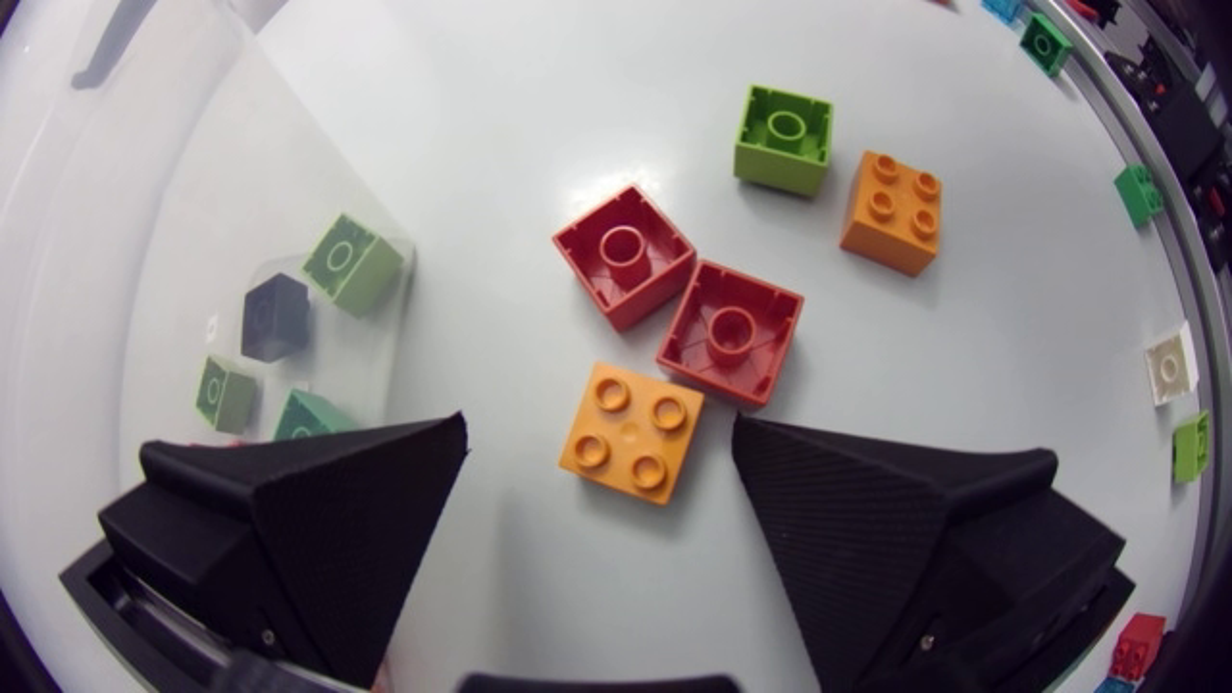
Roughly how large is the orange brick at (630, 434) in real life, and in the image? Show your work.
Real size ~ 3.1 cm
Opposite edges: (612, 488), (650, 377)
Size in the image = sqrt((650 - 612)**2 + (488 - 377)**2) = 117 px
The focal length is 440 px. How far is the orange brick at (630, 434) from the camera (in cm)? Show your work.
Distance = focal length * real size / size in the image = 440 * 3.1 / 117 = 11.7 cm
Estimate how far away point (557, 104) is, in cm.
18.0
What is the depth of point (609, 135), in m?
0.168
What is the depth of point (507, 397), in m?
0.142
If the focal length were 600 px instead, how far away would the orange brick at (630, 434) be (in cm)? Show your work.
Distance = focal length * real size / size in the image = 600 * 3.1 / 117 = 15.9 cm
